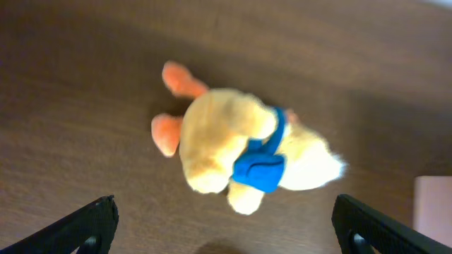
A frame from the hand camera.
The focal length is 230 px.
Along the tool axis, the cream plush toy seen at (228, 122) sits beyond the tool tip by 6.0 cm.
